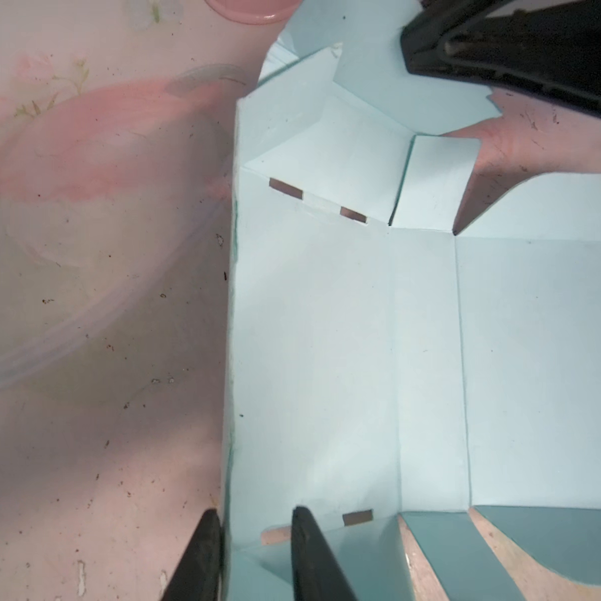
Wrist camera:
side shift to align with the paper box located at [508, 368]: Right: 0.14 m.
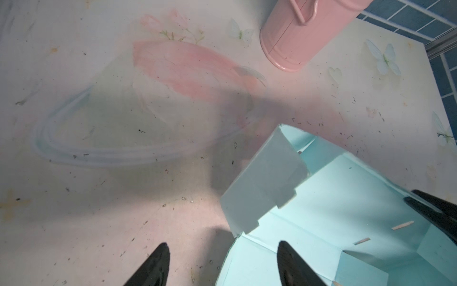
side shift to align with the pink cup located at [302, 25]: Right: 0.10 m.
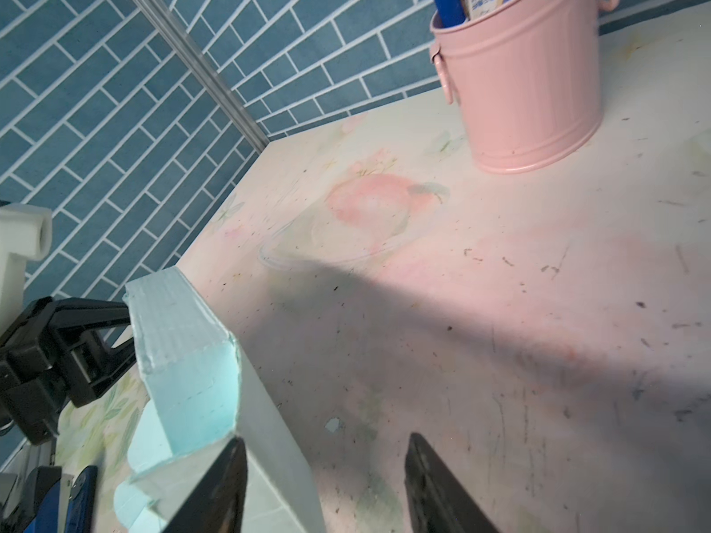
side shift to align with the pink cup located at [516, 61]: Right: 0.13 m.
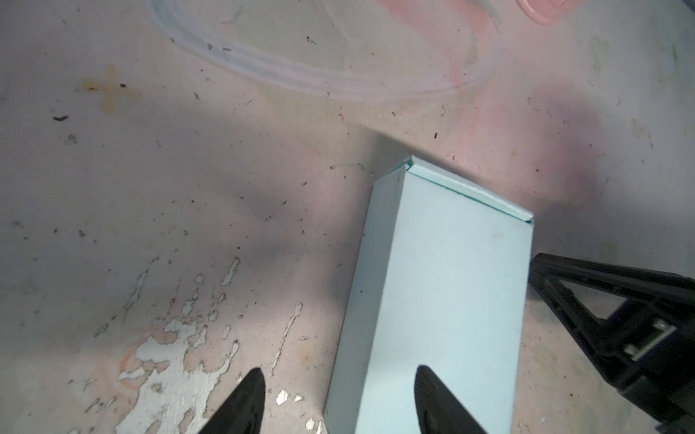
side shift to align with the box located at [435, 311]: Right: 0.06 m.
